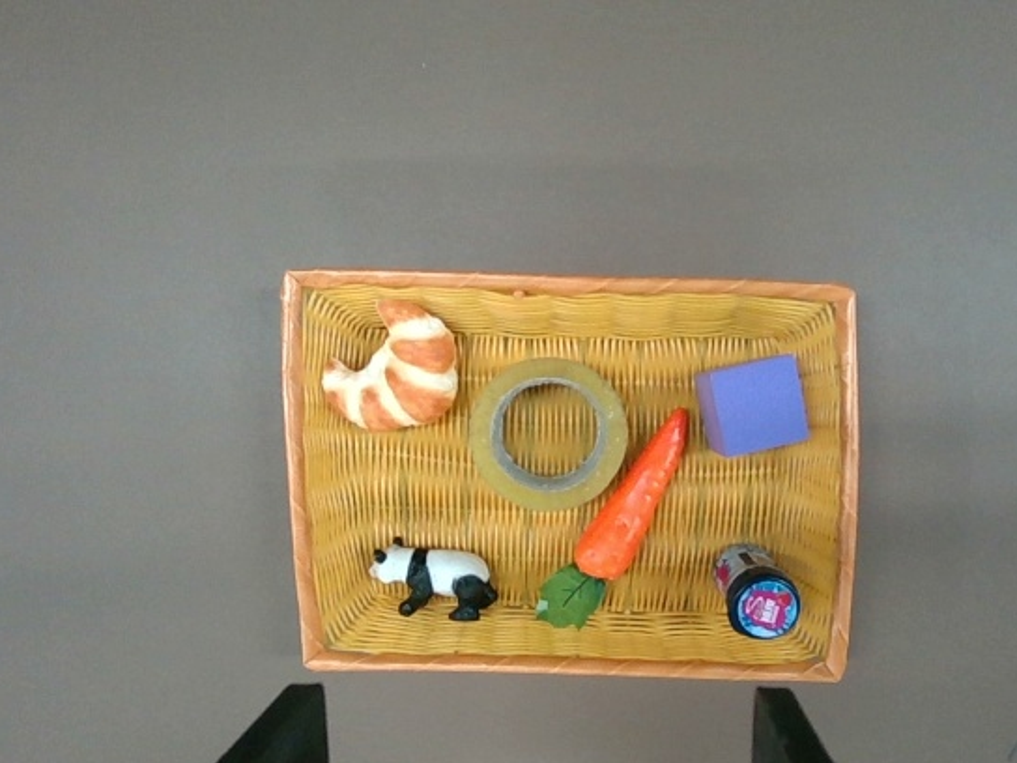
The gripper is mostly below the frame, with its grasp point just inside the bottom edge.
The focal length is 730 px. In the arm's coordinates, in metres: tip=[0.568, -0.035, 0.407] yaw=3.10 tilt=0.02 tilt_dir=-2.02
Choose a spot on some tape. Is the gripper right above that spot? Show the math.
Tape: pixel (539, 494)
Where the gripper would land: (569, 506)
Offset right in the picture ≈ -0.021 m
Offset up in the picture ≈ 0.009 m
Picture right, in the arm's axes = (cos(yaw), sin(yaw)) = (cos(3.10), sin(3.10)) = (-0.999, 0.042)
Picture up, in the arm's axes = (-sin(yaw), cos(yaw)) = (-0.042, -0.999)
Move = offset right × picture right + offset up × picture up = -0.021 × (-0.999, 0.042) + 0.009 × (-0.042, -0.999) = (0.021, -0.010) m
Goal = tip + move = (0.568, -0.035) + (0.021, -0.010) = (0.589, -0.045) m
Length of the move = √(0.021² + (-0.010)²) = 0.023 m
Lined up (within 0.02 m)? 0.023 ≥ 0.02, so no
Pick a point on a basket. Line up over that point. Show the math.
Basket: pixel (365, 490)
Where the gripper would land: (569, 506)
Offset right in the picture ≈ -0.159 m
Offset up in the picture ≈ 0.008 m
Picture right, in the arm's axes = (cos(yaw), sin(yaw)) = (cos(3.10), sin(3.10)) = (-0.999, 0.042)
Picture up, in the arm's axes = (-sin(yaw), cos(yaw)) = (-0.042, -0.999)
Move = offset right × picture right + offset up × picture up = -0.159 × (-0.999, 0.042) + 0.008 × (-0.042, -0.999) = (0.159, -0.015) m
Goal = tip + move = (0.568, -0.035) + (0.159, -0.015) = (0.727, -0.050) m
Length of the move = √(0.159² + (-0.015)²) = 0.160 m
Lined up already (within 0.02 m)? 0.160 ≥ 0.02, so no
